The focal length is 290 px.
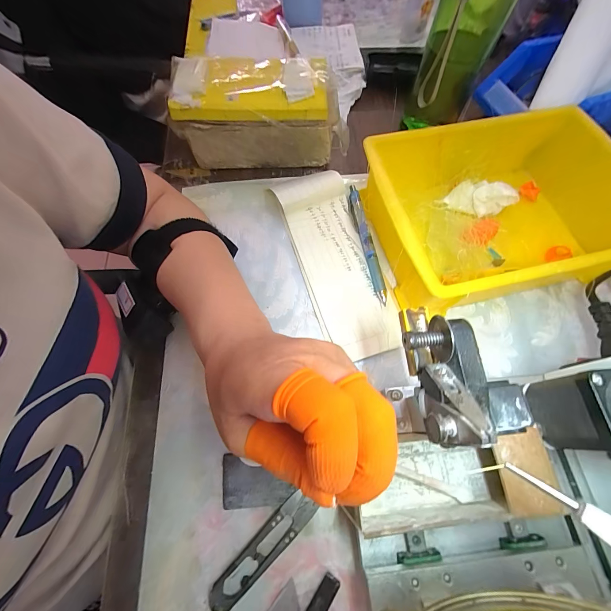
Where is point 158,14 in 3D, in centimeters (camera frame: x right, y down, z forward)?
(-31.1, -61.8, 62.2)

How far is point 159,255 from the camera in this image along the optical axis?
0.794 feet

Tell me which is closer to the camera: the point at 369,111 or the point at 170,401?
the point at 170,401

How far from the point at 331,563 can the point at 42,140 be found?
32.6 centimetres

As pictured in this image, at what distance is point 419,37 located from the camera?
0.485 m

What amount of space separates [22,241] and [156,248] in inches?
3.51

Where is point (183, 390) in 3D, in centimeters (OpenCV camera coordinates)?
(-10.7, 7.5, 25.8)

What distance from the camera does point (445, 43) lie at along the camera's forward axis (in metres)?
0.274

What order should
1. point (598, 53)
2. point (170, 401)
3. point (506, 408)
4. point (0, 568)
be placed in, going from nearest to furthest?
point (506, 408)
point (0, 568)
point (170, 401)
point (598, 53)

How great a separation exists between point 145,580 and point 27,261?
0.227 meters

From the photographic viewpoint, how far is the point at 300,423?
0.095 metres

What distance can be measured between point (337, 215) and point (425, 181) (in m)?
0.104

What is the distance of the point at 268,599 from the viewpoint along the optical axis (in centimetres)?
20.4

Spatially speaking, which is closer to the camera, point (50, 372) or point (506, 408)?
point (506, 408)

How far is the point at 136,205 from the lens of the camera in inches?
9.50

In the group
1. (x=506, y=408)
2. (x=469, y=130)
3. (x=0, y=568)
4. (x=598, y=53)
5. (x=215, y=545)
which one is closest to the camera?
(x=506, y=408)

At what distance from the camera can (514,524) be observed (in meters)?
0.203

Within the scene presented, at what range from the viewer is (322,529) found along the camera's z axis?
0.221 meters

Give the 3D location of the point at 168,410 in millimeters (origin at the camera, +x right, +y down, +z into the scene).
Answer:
(-118, 91, 252)

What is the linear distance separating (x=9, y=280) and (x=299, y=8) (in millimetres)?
686

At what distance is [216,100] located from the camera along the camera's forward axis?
288 mm

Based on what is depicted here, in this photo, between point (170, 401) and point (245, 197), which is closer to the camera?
point (170, 401)
